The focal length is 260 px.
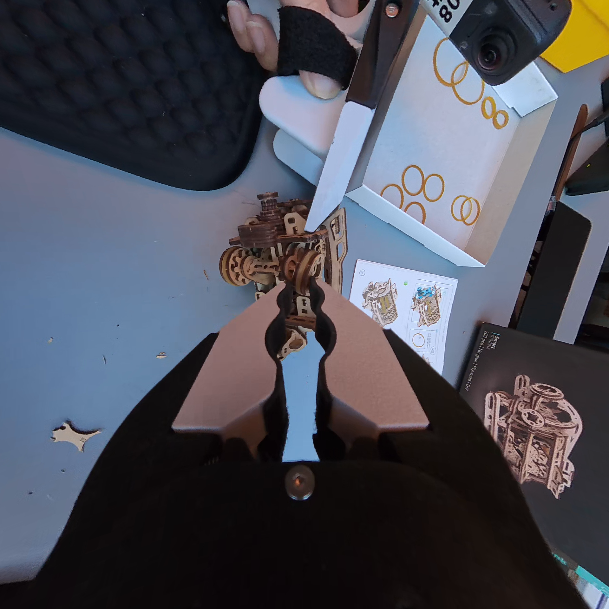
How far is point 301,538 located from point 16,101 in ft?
0.768

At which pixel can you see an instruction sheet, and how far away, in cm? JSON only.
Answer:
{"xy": [405, 306], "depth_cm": 28.1}

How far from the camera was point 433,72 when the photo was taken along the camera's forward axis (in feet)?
0.793

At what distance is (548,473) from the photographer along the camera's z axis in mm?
251

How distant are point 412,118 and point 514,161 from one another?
0.435 ft

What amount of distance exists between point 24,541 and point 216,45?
379 millimetres

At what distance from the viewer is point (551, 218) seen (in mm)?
344

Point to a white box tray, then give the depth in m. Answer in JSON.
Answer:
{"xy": [461, 158], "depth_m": 0.271}

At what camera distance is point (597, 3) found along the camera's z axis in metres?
0.220

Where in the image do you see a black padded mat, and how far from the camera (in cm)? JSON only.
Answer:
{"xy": [125, 85], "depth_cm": 15.2}

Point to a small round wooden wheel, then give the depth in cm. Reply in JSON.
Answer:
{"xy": [304, 267], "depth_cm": 14.5}

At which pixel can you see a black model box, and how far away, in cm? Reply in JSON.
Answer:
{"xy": [533, 428], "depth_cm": 26.4}

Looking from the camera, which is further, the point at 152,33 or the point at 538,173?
the point at 538,173

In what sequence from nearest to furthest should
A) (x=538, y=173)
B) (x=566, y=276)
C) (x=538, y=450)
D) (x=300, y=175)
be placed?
(x=300, y=175) < (x=538, y=450) < (x=538, y=173) < (x=566, y=276)

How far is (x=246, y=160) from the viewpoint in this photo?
0.192 meters

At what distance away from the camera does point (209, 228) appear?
7.86 inches

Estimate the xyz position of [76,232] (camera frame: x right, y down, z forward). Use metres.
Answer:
(-0.153, -0.048, 0.171)

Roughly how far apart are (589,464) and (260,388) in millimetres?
337

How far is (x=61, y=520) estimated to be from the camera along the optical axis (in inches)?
7.82

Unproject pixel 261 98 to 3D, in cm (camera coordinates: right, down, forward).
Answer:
(-2.3, -10.8, 13.4)

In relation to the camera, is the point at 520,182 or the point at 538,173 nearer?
the point at 520,182

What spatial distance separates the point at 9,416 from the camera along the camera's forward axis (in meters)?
0.176
